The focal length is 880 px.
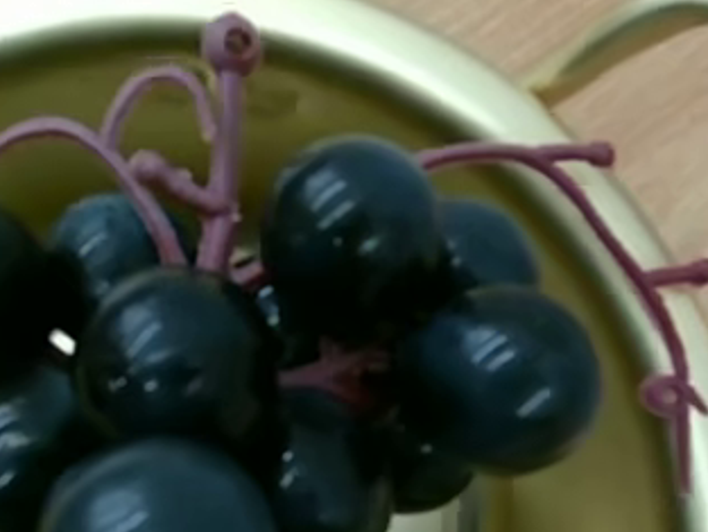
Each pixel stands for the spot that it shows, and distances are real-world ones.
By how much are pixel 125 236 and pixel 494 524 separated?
99 millimetres

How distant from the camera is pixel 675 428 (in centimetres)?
12.6

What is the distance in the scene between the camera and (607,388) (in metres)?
0.135

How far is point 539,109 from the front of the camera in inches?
5.21

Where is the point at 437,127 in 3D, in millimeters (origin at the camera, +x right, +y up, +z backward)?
(12, 20, -133)

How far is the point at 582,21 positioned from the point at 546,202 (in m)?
0.098

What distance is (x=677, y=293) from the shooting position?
0.423 feet

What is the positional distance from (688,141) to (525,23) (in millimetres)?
47

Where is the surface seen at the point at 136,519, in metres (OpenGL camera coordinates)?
(-0.019, -0.022, -0.075)

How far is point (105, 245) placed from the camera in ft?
0.356

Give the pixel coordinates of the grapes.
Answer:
[229, 388]

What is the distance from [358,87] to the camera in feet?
0.435

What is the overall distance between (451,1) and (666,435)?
0.400ft

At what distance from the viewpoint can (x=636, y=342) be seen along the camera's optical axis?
13.0 centimetres

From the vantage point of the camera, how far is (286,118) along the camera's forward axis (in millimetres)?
139
